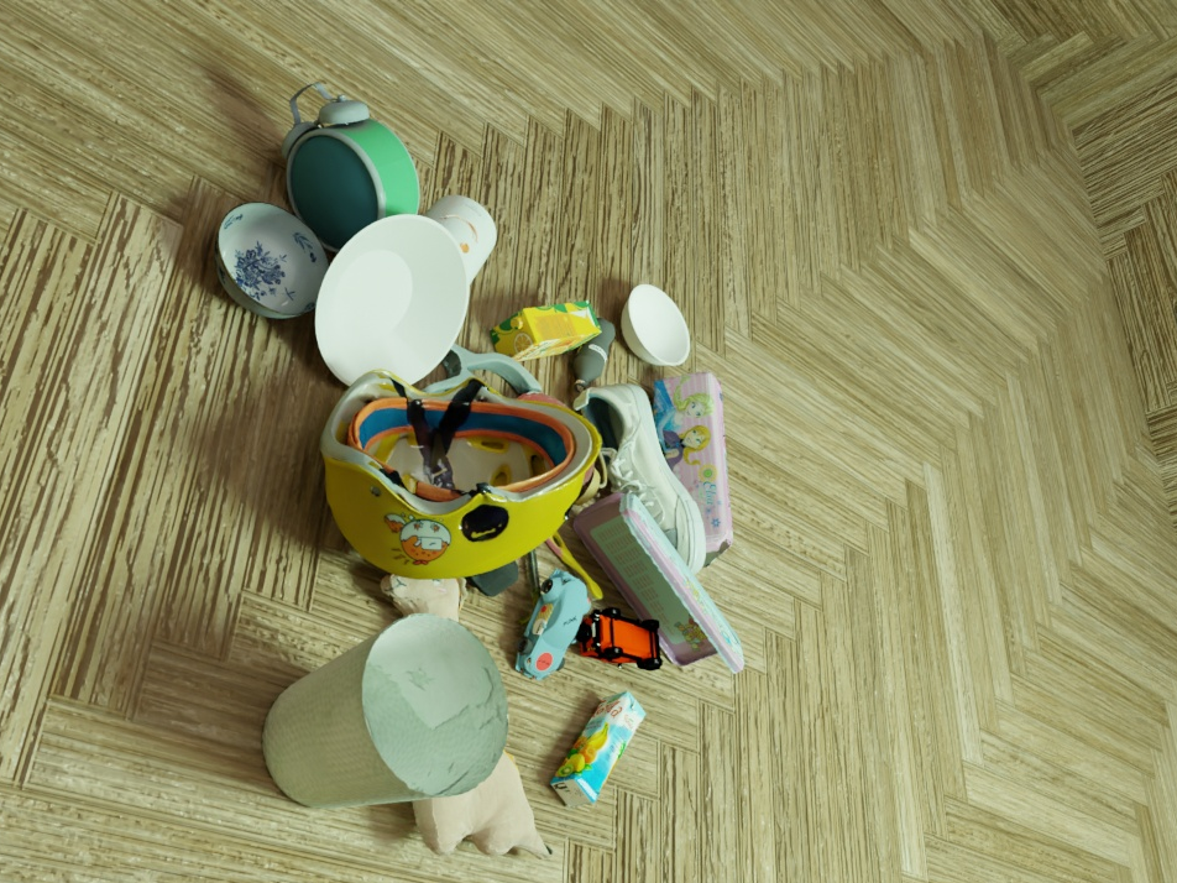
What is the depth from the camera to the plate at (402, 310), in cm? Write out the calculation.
Opposite edges: (405, 214), (405, 383)
Physical span parallel to the image plane: about 16.0 cm
Span in pixels = 383 - 214 = 169 px
Focal length: about 1130 px
Distance = focal length * physical span / span in pixels = 1130 * 16.0 / 169 = 107.0 cm
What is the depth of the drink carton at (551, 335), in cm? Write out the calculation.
Opposite edges: (491, 341), (597, 319)
Physical span parallel to the image plane: about 12.1 cm
Span in pixels = sqrt((597 - 491)^2 + (341 - 319)^2) = 108 px
Distance = focal length * physical span / span in pixels = 1130 * 12.1 / 108 = 126.6 cm
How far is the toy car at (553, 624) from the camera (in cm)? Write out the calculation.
Opposite edges: (575, 576), (528, 677)
Physical span parallel to the image plane: about 10.8 cm
Span in pixels = sqrt((575 - 528)^2 + (677 - 576)^2) = 111 px
Distance = focal length * physical span / span in pixels = 1130 * 10.8 / 111 = 109.9 cm
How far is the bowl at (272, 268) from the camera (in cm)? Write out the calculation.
Opposite edges: (270, 203), (270, 319)
Physical span parallel to the image plane: about 10.5 cm
Span in pixels = 319 - 203 = 116 px
Distance = focal length * physical span / span in pixels = 1130 * 10.5 / 116 = 102.3 cm
